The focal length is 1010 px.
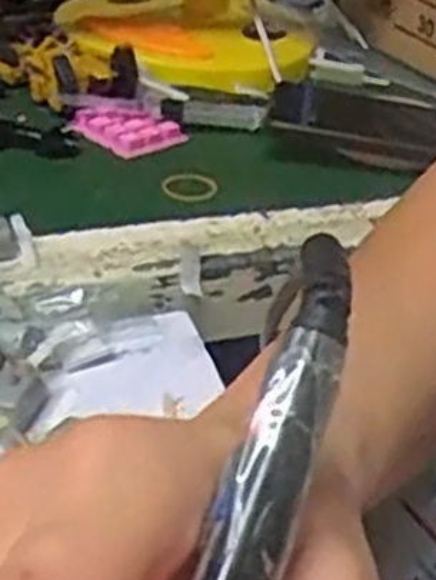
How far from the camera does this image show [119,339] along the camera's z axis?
44.7 centimetres

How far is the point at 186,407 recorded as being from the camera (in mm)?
419

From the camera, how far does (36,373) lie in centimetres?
41.3

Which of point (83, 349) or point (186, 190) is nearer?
point (83, 349)

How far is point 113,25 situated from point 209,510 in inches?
22.86

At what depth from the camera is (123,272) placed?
1.551 feet

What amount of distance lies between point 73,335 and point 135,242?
2.85 inches

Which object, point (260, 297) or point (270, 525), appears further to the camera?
point (260, 297)

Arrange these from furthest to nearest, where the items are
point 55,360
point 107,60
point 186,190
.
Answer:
point 107,60 > point 186,190 > point 55,360

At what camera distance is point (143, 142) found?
2.001ft

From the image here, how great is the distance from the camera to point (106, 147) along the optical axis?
60.4 cm

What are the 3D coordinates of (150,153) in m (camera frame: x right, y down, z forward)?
(-0.040, -0.082, 0.607)

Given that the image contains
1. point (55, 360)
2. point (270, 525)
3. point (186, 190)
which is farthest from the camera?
point (186, 190)

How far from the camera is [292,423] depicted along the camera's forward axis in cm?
19.0

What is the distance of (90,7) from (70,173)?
0.234 metres

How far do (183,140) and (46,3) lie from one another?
0.226m

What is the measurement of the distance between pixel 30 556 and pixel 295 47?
614mm

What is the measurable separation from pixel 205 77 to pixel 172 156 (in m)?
0.099

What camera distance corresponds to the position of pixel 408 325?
0.316m

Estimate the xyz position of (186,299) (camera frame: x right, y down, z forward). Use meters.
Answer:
(-0.014, 0.004, 0.478)

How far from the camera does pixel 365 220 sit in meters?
0.525

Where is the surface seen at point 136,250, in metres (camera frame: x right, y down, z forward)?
(-0.038, -0.019, 0.486)

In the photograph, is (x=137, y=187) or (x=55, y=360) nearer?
(x=55, y=360)
